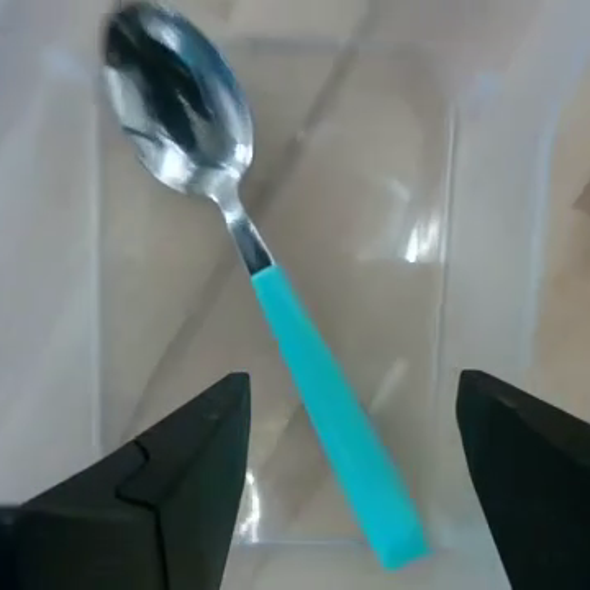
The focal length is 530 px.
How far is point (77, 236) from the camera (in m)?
0.179
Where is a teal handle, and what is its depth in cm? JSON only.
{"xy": [364, 469], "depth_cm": 16.1}
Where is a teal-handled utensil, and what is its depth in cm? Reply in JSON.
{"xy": [171, 87], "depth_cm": 14.7}
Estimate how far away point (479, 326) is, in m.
0.186
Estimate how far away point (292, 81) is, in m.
0.175
